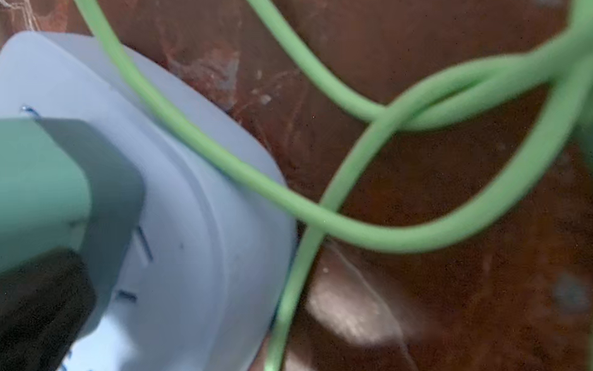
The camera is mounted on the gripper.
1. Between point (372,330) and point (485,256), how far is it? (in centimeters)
About 2.7 cm.
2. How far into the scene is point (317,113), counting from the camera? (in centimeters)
About 9.5 cm.
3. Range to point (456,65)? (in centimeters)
About 8.1 cm.
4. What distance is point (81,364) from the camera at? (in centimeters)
About 9.9 cm.
